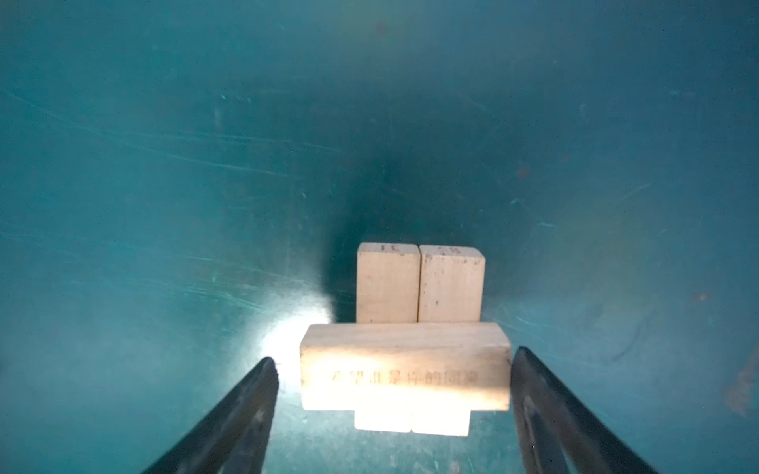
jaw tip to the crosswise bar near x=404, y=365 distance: 1.0 cm.
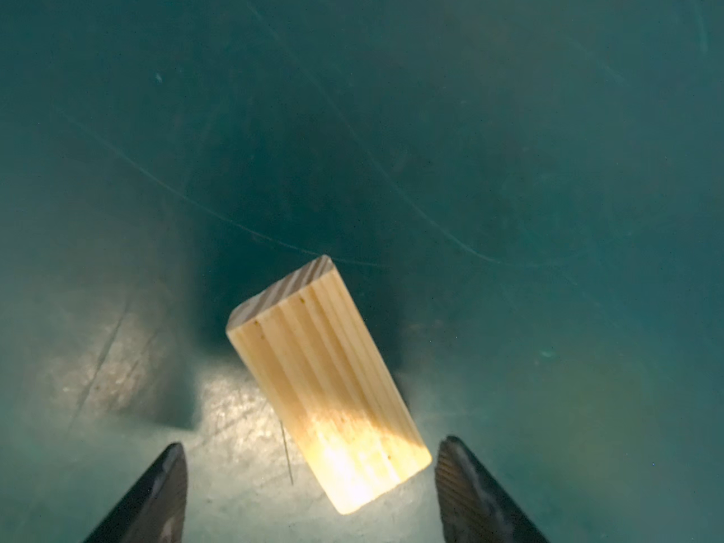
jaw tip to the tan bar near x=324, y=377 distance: 2.1 cm.
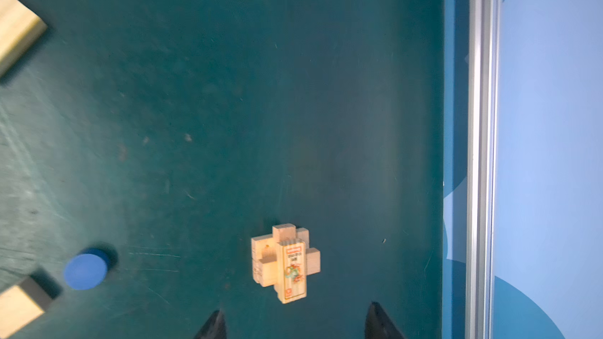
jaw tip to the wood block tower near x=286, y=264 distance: 16.5 cm.
